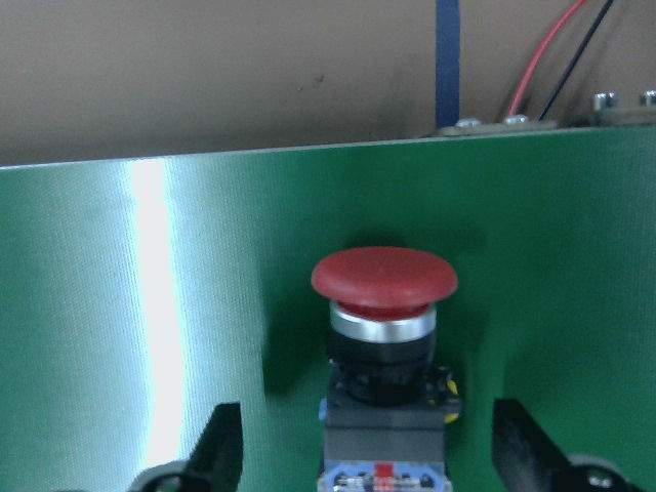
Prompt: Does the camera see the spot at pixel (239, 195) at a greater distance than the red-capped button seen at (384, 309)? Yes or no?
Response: Yes.

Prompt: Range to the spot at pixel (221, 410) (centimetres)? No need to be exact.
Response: Roughly 14 cm.

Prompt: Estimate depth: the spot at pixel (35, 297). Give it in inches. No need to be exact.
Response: Roughly 6 in.

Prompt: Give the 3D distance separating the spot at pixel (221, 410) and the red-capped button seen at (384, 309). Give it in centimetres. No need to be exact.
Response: Roughly 6 cm.

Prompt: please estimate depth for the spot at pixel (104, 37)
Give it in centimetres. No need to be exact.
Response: Roughly 22 cm.

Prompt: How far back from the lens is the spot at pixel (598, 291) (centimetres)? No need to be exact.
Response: Roughly 15 cm.

